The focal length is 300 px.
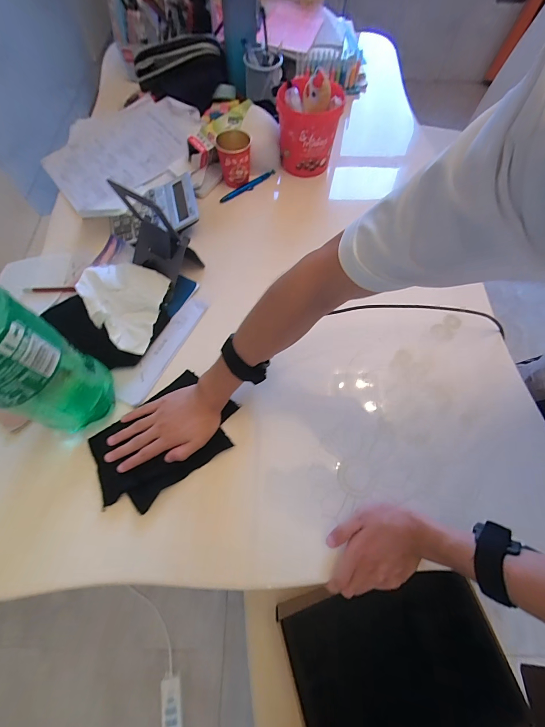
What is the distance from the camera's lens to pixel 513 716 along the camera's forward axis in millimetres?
489

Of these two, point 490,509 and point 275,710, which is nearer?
point 490,509

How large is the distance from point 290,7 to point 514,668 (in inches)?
60.79

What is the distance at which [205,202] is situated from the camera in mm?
637

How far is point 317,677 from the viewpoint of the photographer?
51.0cm

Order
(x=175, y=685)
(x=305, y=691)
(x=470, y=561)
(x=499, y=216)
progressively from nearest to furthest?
(x=499, y=216), (x=470, y=561), (x=305, y=691), (x=175, y=685)

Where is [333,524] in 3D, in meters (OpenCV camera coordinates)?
(0.080, 0.209, 0.390)

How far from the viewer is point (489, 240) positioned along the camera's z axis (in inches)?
6.94

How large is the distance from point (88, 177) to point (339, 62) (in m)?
0.683

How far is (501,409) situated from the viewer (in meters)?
0.453

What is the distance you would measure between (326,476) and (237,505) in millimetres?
129

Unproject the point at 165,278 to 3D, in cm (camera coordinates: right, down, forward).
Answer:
(-18.3, -14.5, 51.4)

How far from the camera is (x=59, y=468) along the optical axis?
1.472ft

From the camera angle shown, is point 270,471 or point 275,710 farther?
point 275,710

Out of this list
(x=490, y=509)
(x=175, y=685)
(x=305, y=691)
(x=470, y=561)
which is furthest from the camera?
(x=175, y=685)

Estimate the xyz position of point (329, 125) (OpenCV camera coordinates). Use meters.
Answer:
(0.111, -0.463, 0.584)

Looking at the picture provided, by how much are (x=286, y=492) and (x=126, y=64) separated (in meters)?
1.137

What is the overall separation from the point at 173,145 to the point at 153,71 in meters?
0.230

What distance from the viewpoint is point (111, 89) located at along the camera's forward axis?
90.1cm

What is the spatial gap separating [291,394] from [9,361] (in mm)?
339

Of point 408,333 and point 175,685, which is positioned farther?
point 175,685

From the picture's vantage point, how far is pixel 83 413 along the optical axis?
0.415 metres

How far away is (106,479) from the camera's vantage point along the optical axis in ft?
1.322
